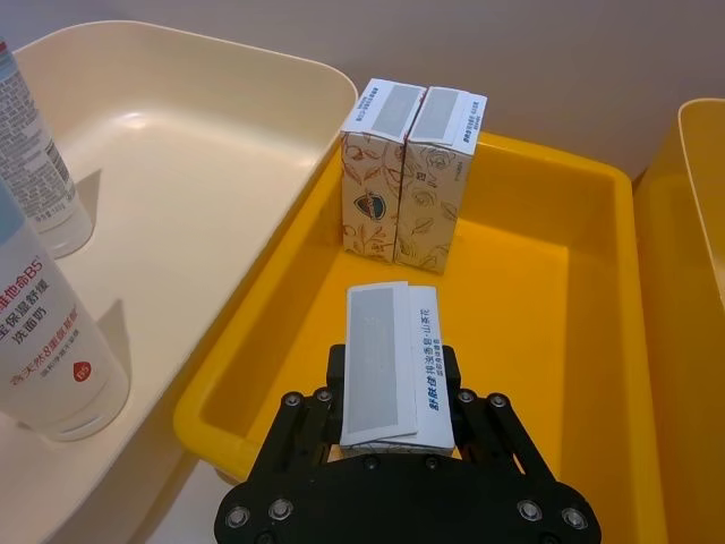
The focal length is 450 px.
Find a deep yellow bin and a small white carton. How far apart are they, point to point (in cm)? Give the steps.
Deep yellow bin: at (539, 283), depth ≈ 30.9 cm
Small white carton: at (444, 135), depth ≈ 23.4 cm
Offset across the image ≈ 11.3 cm
Depth offset = 30.9 - 23.4 = 7.5 cm
Straight-line distance = sqrt(offset across the image^2 + depth offset^2) = sqrt(11.3^2 + 7.5^2) = 13.6 cm
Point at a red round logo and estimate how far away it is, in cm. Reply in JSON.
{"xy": [82, 368], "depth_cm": 20.0}
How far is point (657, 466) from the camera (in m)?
0.17
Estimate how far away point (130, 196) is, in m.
0.34
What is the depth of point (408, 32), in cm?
29.5
